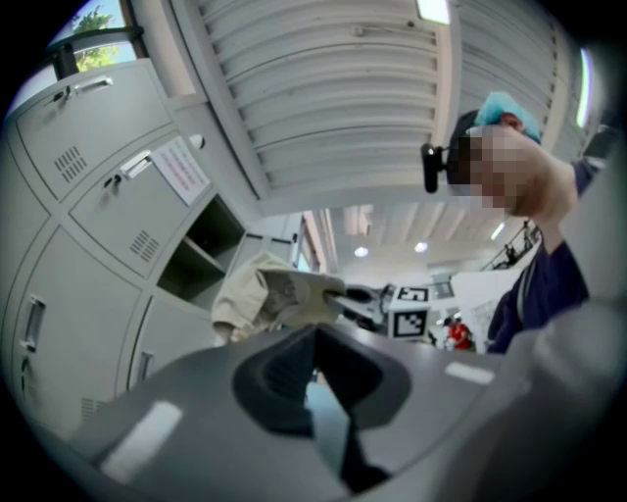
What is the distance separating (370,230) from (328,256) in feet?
7.050

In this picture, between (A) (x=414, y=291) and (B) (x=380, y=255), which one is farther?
(B) (x=380, y=255)

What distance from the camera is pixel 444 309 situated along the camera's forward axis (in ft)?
15.948

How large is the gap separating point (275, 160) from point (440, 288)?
7.672 metres

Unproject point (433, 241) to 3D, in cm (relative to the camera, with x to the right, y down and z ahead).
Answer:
(495.8, -41.5, 521.5)

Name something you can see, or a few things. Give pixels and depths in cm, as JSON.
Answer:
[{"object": "bag", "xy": [279, 294], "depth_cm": 30.0}]

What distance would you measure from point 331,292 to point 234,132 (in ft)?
5.123

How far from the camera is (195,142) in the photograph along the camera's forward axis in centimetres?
40.6

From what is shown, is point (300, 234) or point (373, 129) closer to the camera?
point (373, 129)

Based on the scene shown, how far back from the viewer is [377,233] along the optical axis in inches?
204.71

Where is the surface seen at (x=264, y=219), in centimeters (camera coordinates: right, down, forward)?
(-64.7, -41.2, 179.0)

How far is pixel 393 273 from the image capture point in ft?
18.834

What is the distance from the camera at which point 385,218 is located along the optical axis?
4590 mm

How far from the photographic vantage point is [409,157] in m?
1.273

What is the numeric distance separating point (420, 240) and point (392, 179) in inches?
205.36

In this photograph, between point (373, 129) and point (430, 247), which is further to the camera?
point (430, 247)

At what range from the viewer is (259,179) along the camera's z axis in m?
1.456

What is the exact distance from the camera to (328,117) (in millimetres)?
1063
